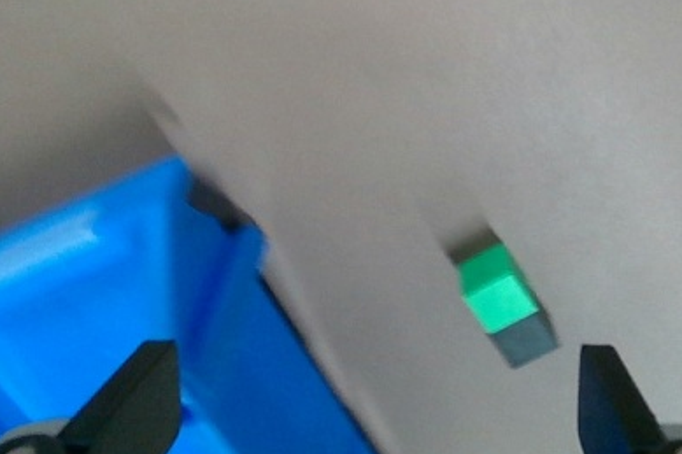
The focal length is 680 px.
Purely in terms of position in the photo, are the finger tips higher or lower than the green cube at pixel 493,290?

Lower.

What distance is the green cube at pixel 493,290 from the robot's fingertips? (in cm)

Around 24.3 cm.

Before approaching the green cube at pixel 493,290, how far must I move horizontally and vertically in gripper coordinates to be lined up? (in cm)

Right 5.2 cm, down 5.2 cm.

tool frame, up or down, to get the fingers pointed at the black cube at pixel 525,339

Down.

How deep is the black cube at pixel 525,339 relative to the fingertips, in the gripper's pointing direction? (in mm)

Around 256 mm.

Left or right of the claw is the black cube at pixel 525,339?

Right.

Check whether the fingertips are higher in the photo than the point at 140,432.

Yes.

